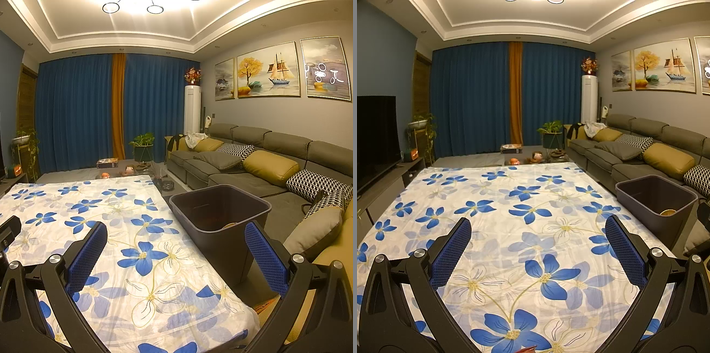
From the camera, how far is point (x=431, y=187)? Roughly is fine. Write numbers in words. five hundred sixty-seven millimetres
please estimate depth for the dark grey trash bin @ (x=635, y=187)
Roughly is fine. Write numbers in words. five hundred fifteen millimetres
What's the distance to the flowered tablecloth @ (x=497, y=190) from the camera position? Roughly is fine. Write numbers in words. five hundred fifty-six millimetres
Find which of point (x=576, y=143) and point (x=492, y=181) lies farther from the camera. point (x=576, y=143)
Estimate depth: point (x=585, y=151). Roughly is fine. Write numbers in words. two thousand two hundred fifty-nine millimetres
Work out how far point (x=430, y=104) is from the camera's viewpoint. Roughly is fine. Write numbers in words. two thousand seven hundred fifty-six millimetres
